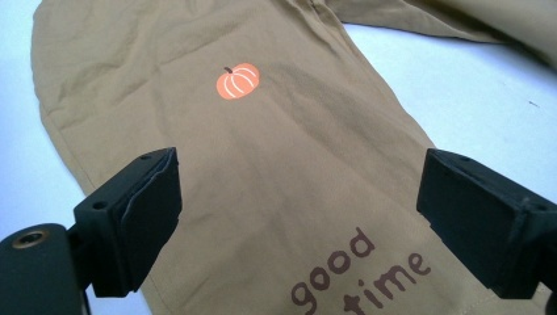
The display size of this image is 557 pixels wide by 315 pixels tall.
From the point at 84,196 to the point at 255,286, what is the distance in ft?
0.33

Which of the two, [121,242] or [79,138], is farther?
[79,138]

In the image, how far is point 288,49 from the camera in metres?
0.19

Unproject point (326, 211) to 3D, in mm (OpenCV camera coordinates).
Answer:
(23, 26, 137)

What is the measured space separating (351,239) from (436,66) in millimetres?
130

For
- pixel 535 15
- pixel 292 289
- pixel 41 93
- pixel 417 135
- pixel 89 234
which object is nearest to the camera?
pixel 89 234

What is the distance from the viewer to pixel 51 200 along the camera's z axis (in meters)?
0.14

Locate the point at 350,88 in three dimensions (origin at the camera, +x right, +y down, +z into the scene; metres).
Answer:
(0.044, -0.043, 0.175)

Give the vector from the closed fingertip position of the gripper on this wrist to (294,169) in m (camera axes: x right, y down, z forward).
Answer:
(-0.001, 0.004, 0.037)

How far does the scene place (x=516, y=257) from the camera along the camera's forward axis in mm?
64

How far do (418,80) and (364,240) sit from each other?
109mm

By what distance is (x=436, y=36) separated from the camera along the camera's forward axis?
197 millimetres

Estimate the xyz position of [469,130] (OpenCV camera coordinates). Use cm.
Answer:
(10.7, -1.5, 15.8)

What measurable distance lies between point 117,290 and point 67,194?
107mm

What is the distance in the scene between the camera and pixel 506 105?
16.5 cm

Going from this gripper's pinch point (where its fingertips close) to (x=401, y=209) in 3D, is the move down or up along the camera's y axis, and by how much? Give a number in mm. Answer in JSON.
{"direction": "down", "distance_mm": 23}

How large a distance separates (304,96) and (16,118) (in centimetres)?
17.6

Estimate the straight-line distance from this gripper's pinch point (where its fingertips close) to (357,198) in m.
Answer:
0.04

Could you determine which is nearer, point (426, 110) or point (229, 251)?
point (229, 251)

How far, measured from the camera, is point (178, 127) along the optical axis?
0.16m

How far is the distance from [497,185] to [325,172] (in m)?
0.08

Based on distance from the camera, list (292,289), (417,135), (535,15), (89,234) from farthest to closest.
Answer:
(535,15), (417,135), (292,289), (89,234)

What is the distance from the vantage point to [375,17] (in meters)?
0.21

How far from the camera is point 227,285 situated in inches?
4.81

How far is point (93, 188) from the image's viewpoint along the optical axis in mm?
147

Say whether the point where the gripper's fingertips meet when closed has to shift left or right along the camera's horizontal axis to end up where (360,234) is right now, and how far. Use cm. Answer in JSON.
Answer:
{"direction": "right", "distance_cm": 2.8}

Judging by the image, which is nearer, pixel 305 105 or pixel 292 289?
pixel 292 289
